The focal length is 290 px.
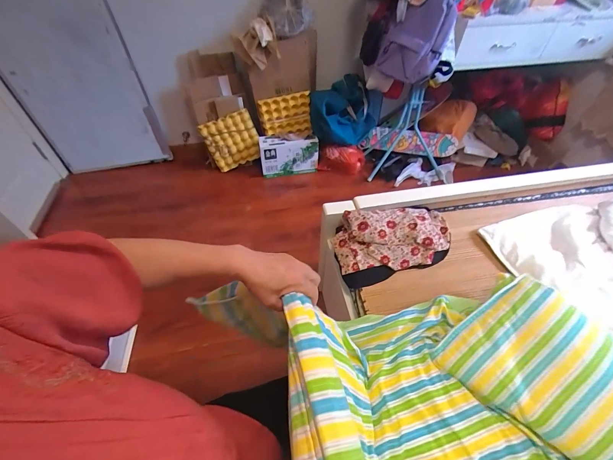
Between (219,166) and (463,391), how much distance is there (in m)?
1.60

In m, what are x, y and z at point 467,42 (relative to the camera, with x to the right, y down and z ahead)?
(0.689, -0.798, 1.257)

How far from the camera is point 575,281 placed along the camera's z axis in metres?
0.79

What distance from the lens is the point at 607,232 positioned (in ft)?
2.90

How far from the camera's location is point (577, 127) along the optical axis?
1.61 metres

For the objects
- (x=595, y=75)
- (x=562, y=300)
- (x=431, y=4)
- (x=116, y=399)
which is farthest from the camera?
(x=595, y=75)

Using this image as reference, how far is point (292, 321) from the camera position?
1.339 ft

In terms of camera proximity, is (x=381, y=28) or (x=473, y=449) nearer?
(x=473, y=449)

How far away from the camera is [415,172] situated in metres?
1.70

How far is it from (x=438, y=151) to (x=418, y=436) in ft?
5.07

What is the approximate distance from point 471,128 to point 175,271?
203.3 centimetres

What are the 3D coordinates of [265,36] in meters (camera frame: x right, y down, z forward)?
(-0.202, -0.939, 1.433)

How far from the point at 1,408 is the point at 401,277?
77.8 centimetres

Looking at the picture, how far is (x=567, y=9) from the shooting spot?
1.30m

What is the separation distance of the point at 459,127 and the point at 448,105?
0.28 meters

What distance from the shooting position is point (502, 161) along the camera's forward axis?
1.88 m

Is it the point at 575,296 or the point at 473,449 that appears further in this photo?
the point at 575,296

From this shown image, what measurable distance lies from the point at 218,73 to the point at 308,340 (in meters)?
1.62

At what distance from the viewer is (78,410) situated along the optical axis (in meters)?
0.21

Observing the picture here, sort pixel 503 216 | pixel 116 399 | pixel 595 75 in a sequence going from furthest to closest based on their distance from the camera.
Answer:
pixel 595 75 > pixel 503 216 > pixel 116 399

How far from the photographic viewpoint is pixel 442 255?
2.821 feet

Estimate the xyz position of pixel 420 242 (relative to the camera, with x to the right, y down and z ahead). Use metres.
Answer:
(0.313, 0.033, 0.813)
